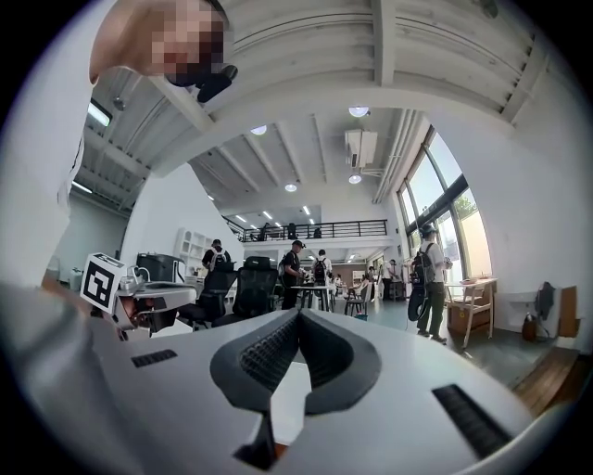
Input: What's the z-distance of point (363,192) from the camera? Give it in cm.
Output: Approximately 736.6 cm
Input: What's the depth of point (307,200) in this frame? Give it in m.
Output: Approximately 8.135 m
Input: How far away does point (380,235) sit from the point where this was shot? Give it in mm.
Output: Approximately 6400 mm
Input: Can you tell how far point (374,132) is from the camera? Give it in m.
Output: Approximately 3.813 m
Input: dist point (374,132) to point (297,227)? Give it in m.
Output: Approximately 6.095 m
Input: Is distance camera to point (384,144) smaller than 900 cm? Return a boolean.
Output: True
